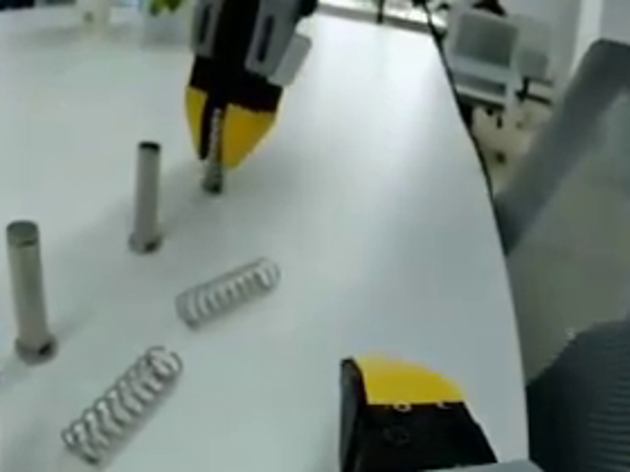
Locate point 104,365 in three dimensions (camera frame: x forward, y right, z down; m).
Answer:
(0.170, -0.078, 0.054)

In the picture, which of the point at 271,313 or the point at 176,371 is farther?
the point at 271,313

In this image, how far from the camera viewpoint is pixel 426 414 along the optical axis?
3.91 inches

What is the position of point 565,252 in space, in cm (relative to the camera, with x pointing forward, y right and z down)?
(29.6, 17.4, 2.0)

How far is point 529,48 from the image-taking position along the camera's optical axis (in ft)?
10.495

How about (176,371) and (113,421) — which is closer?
(113,421)

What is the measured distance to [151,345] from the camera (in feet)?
0.613

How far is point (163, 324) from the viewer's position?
200 millimetres

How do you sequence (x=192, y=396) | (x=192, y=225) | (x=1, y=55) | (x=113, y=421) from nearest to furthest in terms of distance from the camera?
(x=113, y=421), (x=192, y=396), (x=192, y=225), (x=1, y=55)

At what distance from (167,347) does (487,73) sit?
10.186ft

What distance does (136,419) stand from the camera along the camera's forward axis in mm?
154

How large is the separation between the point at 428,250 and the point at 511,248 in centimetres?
9.4

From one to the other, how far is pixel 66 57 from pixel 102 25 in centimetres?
16.6

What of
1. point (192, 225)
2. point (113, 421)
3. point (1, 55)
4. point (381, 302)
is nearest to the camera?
point (113, 421)

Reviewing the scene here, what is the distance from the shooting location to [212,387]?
17.6cm

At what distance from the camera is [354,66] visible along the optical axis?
0.867 metres

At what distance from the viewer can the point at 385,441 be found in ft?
0.300

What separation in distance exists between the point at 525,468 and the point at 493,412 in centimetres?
12.7

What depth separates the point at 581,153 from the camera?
0.319m

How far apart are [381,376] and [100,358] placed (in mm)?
116

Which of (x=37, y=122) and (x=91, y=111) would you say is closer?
(x=37, y=122)

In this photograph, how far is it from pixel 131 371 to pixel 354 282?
0.431 feet

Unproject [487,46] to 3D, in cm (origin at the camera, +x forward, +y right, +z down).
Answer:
(280.1, 118.1, -114.0)
